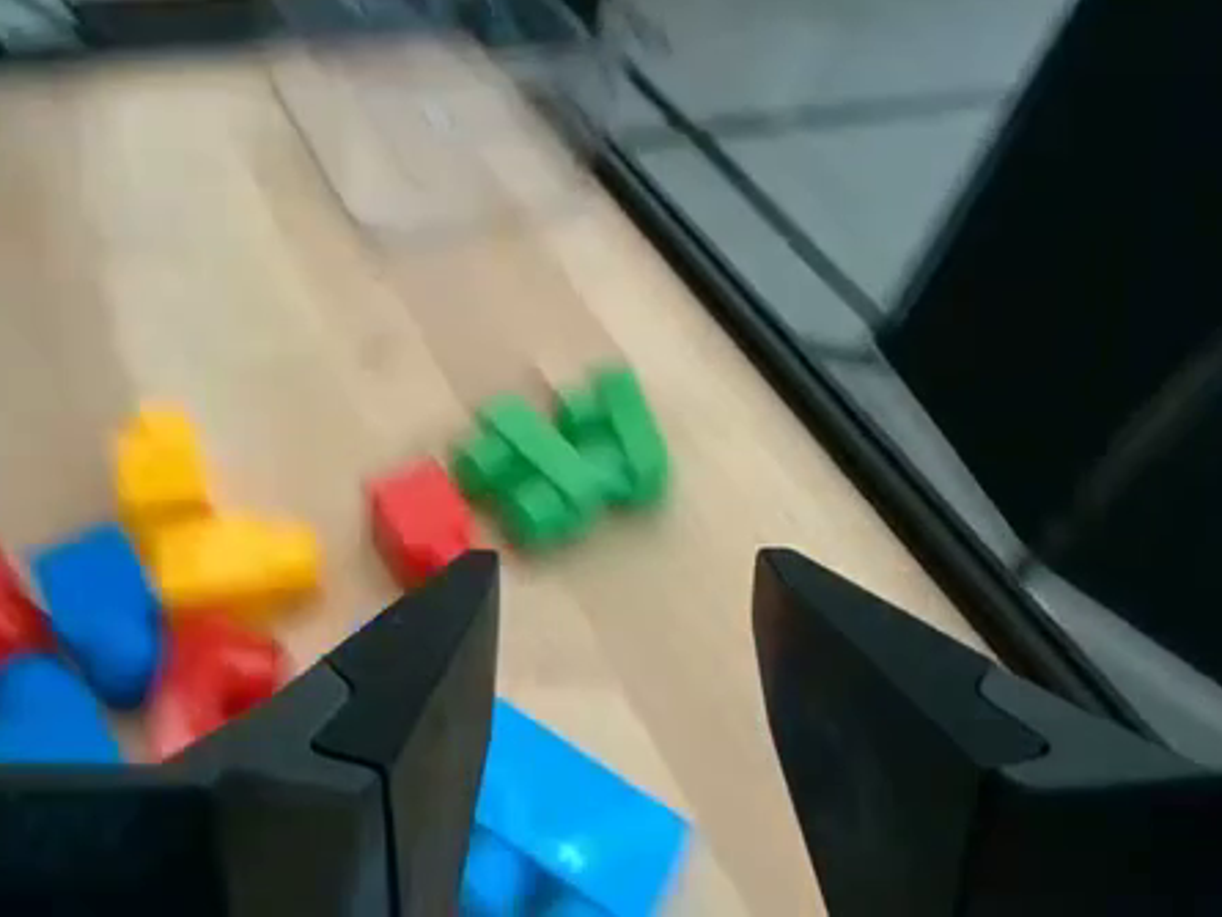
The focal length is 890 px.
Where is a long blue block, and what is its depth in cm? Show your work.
Pixel: (91, 583)
Endpoints: (72, 539), (144, 702)
Size in pixels = √((144 - 72)² + (702 - 539)²) = 178 px
True size ≈ 6.5 cm
Distance = focal length · true size / size in pixels = 890 · 6.5 / 178 = 32.5 cm
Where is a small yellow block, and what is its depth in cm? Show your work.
Pixel: (234, 561)
Endpoints: (153, 558), (316, 577)
Size in pixels = √((316 - 153)² + (577 - 558)²) = 164 px
True size ≈ 5.8 cm
Distance = focal length · true size / size in pixels = 890 · 5.8 / 164 = 31.5 cm
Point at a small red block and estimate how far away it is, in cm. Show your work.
Pixel: (421, 523)
Endpoints: (377, 542), (463, 499)
Size in pixels = √((463 - 377)² + (542 - 499)²) = 96 px
True size ≈ 3.7 cm
Distance = focal length · true size / size in pixels = 890 · 3.7 / 96 = 34.3 cm
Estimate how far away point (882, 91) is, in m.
2.79
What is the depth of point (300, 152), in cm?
55.4
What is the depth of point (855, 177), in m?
2.40
